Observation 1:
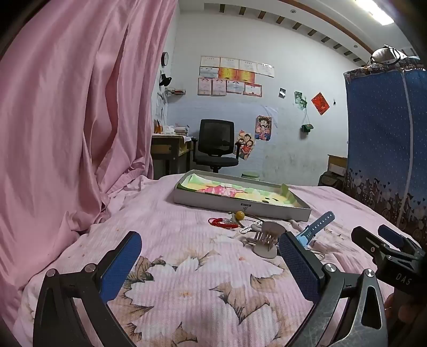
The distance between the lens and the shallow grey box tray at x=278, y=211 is 35.9 cm.
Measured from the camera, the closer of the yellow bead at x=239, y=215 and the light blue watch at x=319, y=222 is the light blue watch.
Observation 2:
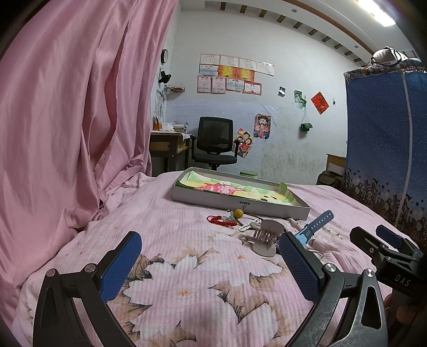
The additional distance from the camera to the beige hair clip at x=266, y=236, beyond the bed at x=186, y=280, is 6.6 cm.
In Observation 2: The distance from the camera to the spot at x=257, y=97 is 210.7 cm.
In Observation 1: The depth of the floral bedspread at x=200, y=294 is 13.3 cm.
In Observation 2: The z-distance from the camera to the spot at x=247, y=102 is 212.9 cm.
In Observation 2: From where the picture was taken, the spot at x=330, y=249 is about 21.8 cm away.
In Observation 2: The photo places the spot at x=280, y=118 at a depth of 219.6 cm.
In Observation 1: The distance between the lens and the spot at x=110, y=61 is 38.6 cm.
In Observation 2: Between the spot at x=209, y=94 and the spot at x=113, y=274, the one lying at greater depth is the spot at x=209, y=94.
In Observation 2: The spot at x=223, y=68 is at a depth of 197.2 cm.
